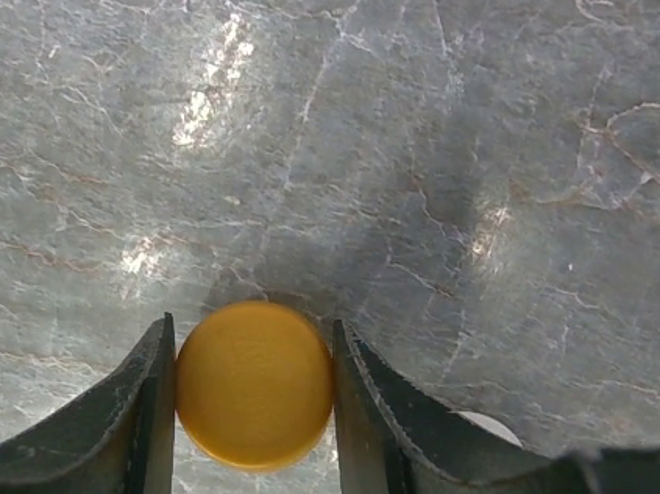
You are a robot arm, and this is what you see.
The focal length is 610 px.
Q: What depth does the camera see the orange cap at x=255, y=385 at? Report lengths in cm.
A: The orange cap at x=255, y=385 sits about 13.7 cm away.
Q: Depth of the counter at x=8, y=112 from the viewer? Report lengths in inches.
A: Roughly 6.1 in from the viewpoint.
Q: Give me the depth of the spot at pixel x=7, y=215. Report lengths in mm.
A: I'd estimate 162 mm.
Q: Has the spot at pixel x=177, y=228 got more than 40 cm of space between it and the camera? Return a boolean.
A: False
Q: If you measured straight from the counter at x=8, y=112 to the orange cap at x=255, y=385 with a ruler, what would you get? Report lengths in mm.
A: About 98 mm.
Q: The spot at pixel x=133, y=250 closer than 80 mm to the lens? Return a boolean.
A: False
